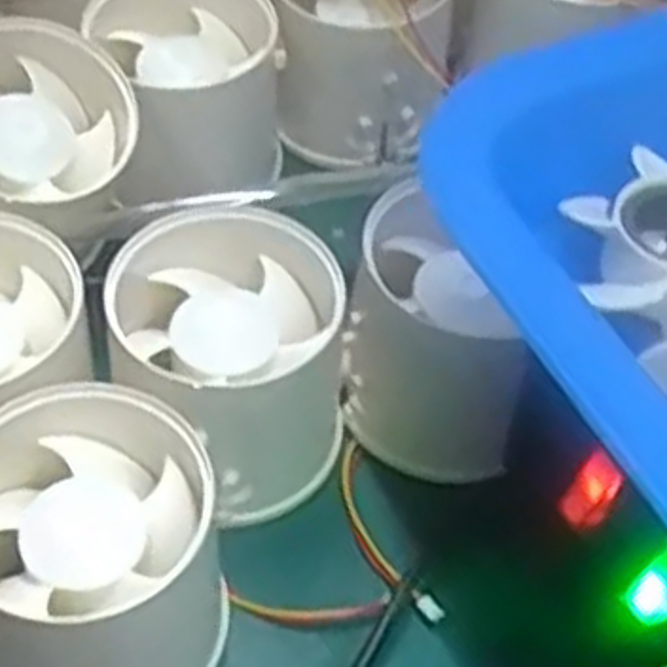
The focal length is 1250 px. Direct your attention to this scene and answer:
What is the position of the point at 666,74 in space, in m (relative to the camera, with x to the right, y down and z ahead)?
(0.069, -0.054, 0.259)

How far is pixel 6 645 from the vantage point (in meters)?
0.267

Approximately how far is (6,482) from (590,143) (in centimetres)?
13.8

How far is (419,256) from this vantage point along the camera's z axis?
0.960 ft

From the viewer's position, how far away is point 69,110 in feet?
1.018

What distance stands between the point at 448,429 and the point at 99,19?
0.144 meters

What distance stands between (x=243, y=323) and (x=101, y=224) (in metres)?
0.048

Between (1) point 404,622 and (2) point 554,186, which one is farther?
(1) point 404,622

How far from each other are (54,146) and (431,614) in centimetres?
14.3

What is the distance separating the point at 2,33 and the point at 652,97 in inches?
6.10

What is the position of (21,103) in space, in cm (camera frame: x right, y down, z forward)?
(-7.7, -5.7, 30.4)

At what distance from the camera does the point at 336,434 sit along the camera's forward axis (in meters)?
0.300

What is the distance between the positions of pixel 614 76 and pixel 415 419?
0.298 feet

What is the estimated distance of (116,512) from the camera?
247 millimetres

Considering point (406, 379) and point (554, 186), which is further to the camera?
point (406, 379)

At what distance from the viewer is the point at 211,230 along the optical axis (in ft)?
0.931

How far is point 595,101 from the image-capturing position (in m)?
0.252

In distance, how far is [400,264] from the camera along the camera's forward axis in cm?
29.1

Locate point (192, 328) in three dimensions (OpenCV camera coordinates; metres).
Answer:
(-0.032, -0.001, 0.279)

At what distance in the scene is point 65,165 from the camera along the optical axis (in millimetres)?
304
